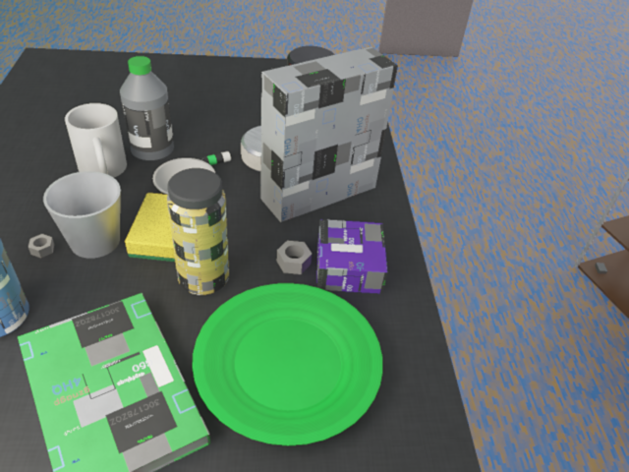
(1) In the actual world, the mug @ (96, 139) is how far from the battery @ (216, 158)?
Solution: Straight line: 6.9 inches.
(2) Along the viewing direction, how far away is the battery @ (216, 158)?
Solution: About 34.2 inches from the camera.
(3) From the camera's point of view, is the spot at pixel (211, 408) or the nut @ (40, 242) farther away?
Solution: the nut @ (40, 242)
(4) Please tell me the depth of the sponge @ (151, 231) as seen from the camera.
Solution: Roughly 28.4 inches from the viewpoint.
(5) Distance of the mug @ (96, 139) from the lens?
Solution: Estimated at 30.5 inches.
